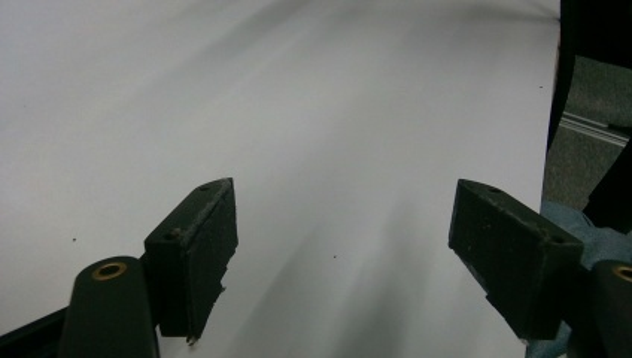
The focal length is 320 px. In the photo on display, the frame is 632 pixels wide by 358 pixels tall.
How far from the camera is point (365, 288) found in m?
0.129

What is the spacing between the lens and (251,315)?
0.397 ft

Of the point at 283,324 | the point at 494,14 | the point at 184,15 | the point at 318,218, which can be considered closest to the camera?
the point at 283,324

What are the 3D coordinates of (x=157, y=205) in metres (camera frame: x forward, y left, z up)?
(0.148, 0.073, -0.012)

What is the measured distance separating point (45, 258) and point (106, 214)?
0.088 feet

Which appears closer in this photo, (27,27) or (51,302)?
(51,302)

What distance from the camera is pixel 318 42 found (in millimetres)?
231

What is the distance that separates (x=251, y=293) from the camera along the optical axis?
12.6 centimetres

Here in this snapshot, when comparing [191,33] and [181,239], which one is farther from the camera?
[191,33]

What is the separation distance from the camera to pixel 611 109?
116.9 centimetres

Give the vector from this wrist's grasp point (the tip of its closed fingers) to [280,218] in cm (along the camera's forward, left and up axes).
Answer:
(3.2, 2.5, -1.0)

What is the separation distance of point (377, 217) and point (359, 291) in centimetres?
3.6

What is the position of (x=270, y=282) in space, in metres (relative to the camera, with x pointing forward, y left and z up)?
(0.129, 0.018, -0.041)

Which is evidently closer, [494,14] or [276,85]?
[276,85]

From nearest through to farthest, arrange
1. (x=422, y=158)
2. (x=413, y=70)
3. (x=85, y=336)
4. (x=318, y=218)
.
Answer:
1. (x=85, y=336)
2. (x=318, y=218)
3. (x=422, y=158)
4. (x=413, y=70)

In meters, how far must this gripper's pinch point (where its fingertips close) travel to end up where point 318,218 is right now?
0.036

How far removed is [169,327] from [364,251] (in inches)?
3.47

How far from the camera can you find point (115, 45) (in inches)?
8.70

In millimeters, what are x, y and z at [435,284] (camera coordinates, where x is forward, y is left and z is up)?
(131, -49, -42)

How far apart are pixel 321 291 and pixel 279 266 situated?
2.0 cm

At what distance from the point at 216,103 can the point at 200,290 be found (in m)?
0.142

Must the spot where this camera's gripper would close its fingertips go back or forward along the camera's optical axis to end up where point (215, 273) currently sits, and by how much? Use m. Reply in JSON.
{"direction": "back", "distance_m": 0.036}

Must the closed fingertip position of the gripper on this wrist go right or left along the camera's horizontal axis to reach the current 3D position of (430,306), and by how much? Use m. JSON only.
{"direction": "right", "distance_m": 0.035}

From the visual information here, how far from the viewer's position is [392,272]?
0.437 ft

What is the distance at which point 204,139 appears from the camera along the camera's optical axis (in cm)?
17.3

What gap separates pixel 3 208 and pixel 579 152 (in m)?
1.336

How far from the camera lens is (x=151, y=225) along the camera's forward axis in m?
0.141
